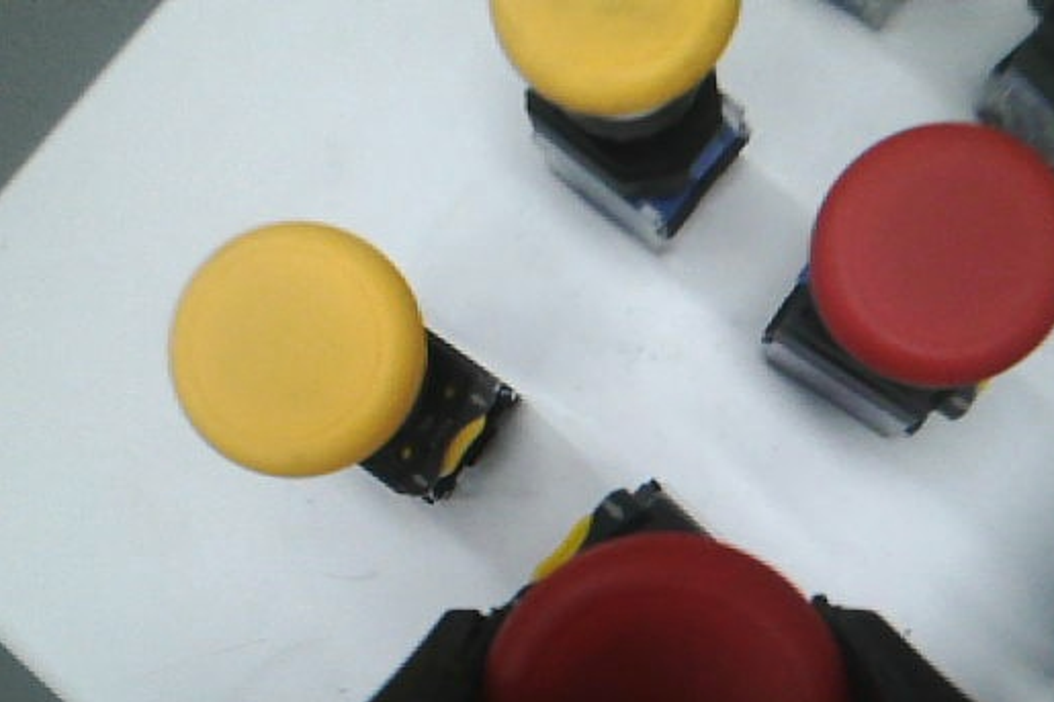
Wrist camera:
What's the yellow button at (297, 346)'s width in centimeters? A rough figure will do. It's about 4 centimeters across.
